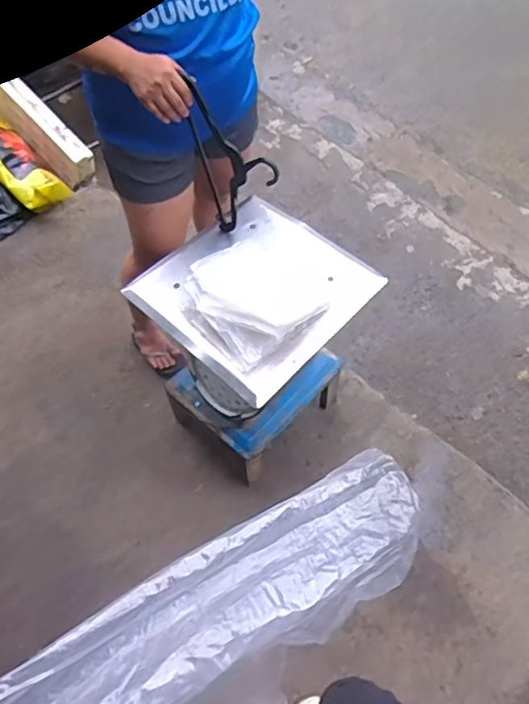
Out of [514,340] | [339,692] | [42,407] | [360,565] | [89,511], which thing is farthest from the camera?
[514,340]

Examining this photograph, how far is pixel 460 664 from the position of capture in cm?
121.5

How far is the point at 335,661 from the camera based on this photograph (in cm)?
124.8

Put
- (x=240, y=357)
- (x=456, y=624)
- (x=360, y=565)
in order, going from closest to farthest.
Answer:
(x=360, y=565)
(x=240, y=357)
(x=456, y=624)

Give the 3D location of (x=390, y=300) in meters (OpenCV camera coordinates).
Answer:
(0.429, -0.177, 1.921)

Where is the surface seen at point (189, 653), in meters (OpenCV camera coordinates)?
(-0.055, 0.222, 0.416)

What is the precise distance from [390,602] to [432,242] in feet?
4.179

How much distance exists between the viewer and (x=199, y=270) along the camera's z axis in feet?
3.433

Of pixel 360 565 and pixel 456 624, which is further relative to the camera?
pixel 456 624

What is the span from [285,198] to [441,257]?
645 millimetres

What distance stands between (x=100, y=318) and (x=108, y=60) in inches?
34.99

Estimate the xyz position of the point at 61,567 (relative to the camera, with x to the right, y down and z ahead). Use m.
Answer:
(-0.470, 0.500, 1.312)

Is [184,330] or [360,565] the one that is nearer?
[360,565]

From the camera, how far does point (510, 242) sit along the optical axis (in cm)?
209.6

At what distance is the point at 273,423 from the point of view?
1.292 m

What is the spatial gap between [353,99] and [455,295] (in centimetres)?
116.7

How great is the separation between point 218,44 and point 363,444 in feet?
3.168

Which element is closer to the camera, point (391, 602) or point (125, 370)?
point (391, 602)

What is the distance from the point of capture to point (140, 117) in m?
1.162

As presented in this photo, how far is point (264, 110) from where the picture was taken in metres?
2.512

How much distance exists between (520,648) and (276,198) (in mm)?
1686

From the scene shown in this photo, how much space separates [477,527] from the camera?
1.349 meters

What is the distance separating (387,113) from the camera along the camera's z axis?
8.265 ft
